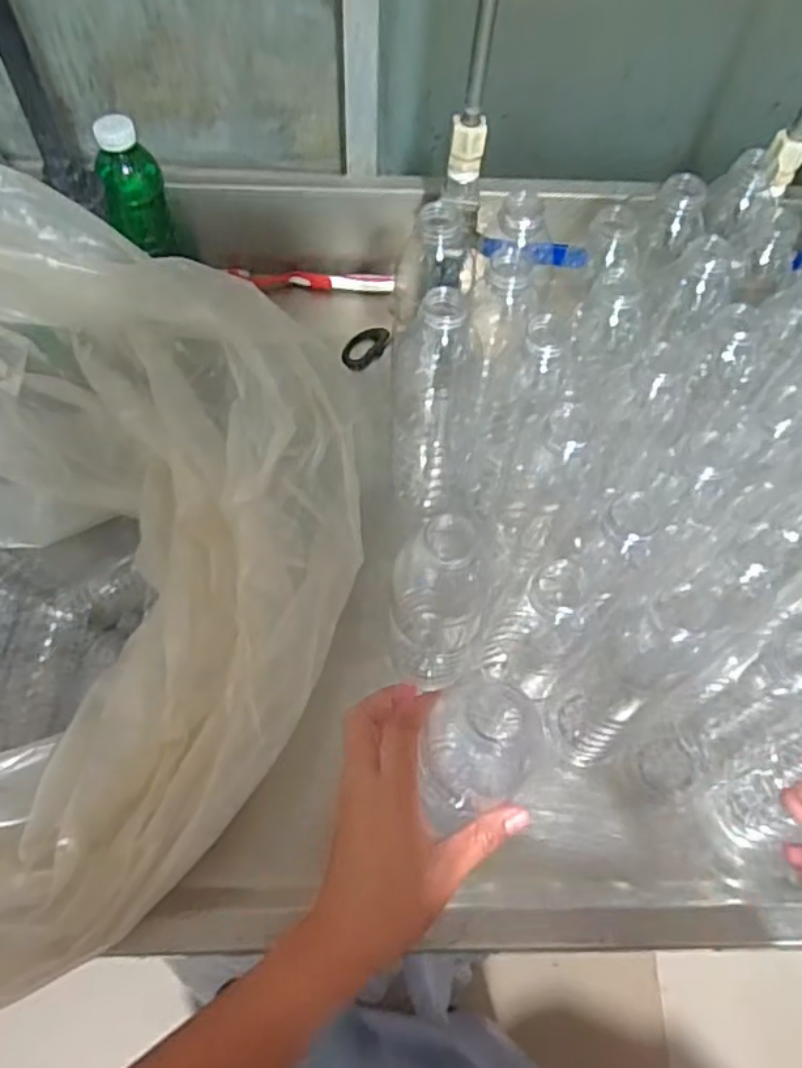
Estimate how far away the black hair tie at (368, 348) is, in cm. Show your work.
Opposite edges: (344, 365), (389, 330)
Real size ≈ 5.3 cm
Size in the image = √((389 - 344)² + (365 - 330)²) = 57 px
Focal length ≈ 740 px
Depth = focal length × real size / size in the image = 740 × 5.3 / 57 = 68.8 cm
